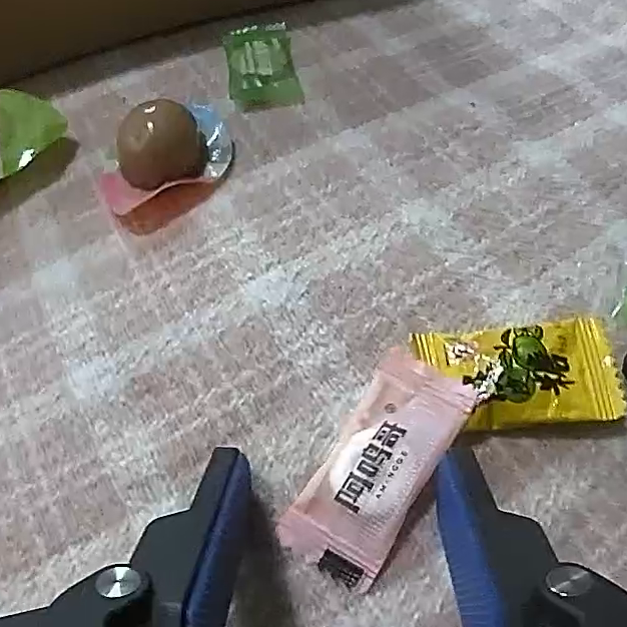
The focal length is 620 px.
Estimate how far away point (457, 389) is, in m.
0.129
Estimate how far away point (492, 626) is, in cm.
7.6
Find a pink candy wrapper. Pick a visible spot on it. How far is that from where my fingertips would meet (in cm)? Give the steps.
Where the fingertips would meet: pixel (342, 467), depth ≈ 13.1 cm
Pink candy wrapper: pixel (347, 515), depth ≈ 11.7 cm
Forward = object depth - fingertip depth = 11.7 - 13.1 = -1.4 cm
Right of the fingertips ≈ 0.1 cm
Down from the fingertips ≈ 0.6 cm
Straight-line distance = √(forward² + right² + down²) = √((-1.4)² + 0.1² + 0.6²) = 1.5 cm
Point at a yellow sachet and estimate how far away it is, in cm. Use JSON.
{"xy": [558, 370], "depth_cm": 13.3}
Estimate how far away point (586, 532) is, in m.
0.119
